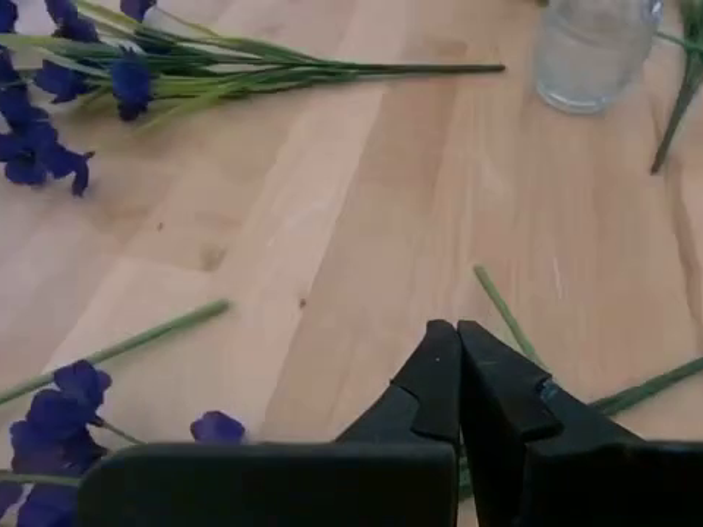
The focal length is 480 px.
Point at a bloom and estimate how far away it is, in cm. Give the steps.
Pixel: (131, 75)
Edges: (126, 50), (137, 117)
Size in pixels = sqrt((137 - 126)**2 + (117 - 50)**2) = 68 px
True size ~ 3.7 cm
Distance = focal length * true size / size in pixels = 480 * 3.7 / 68 = 26.1 cm
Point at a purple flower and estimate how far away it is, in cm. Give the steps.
Pixel: (218, 429)
Edges: (191, 428), (243, 428)
Size in pixels = 243 - 191 = 52 px
True size ~ 1.9 cm
Distance = focal length * true size / size in pixels = 480 * 1.9 / 52 = 17.5 cm
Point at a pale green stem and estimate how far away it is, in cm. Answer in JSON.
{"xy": [216, 308], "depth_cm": 21.3}
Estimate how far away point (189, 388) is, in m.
0.191
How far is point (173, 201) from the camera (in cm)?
24.8
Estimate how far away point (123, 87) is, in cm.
26.1
